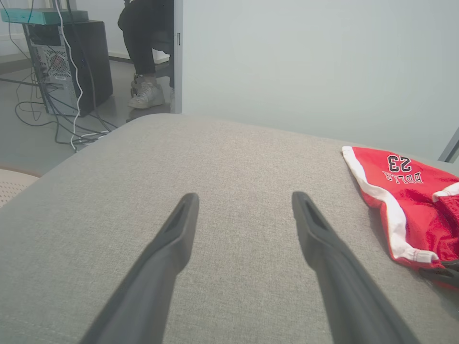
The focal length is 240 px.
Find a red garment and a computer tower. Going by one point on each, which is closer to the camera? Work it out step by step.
Red garment: at (450, 222), depth ~ 28.0 cm
Computer tower: at (54, 69), depth ~ 119.0 cm
Comparison: 28.0 < 119.0
Closer: red garment
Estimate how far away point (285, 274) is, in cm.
23.2
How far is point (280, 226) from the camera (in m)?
0.28
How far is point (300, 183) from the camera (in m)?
0.35
